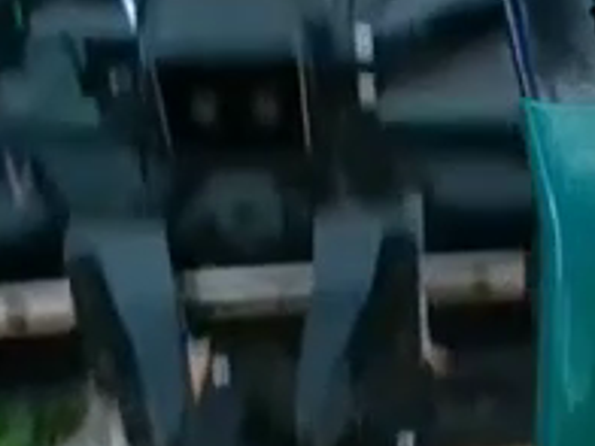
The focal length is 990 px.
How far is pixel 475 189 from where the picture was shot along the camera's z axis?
299 millimetres

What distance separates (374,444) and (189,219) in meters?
0.245

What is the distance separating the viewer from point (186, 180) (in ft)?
1.018

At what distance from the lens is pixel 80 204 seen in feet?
1.006

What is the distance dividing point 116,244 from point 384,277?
0.250ft

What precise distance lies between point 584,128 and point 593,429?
3.0cm

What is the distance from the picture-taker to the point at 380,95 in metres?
0.317

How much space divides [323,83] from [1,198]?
0.330ft

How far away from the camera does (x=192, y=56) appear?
298mm

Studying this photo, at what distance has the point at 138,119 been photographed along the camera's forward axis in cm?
31.7

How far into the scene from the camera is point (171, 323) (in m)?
0.281

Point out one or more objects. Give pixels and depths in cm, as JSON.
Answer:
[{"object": "shears", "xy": [572, 432], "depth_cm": 9.2}]

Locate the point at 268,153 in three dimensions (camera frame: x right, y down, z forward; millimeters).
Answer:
(-7, -21, 312)

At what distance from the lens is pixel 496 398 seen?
0.514 m

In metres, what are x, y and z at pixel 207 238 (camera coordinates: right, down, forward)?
(-0.025, 0.005, 0.302)
